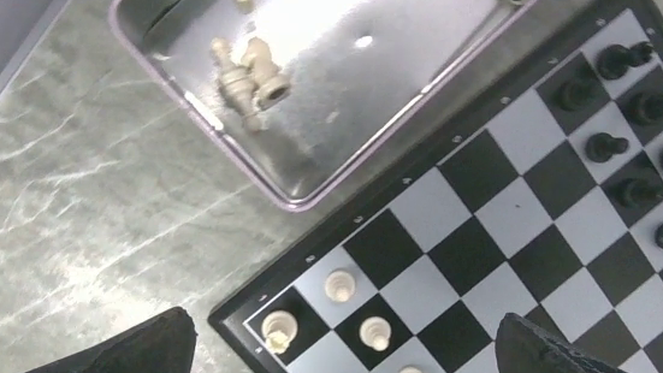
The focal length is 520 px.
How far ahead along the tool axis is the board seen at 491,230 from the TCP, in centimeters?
Roughly 10.5 cm
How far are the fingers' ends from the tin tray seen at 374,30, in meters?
Roughly 0.177 m
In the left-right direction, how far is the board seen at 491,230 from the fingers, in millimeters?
72 mm to the right
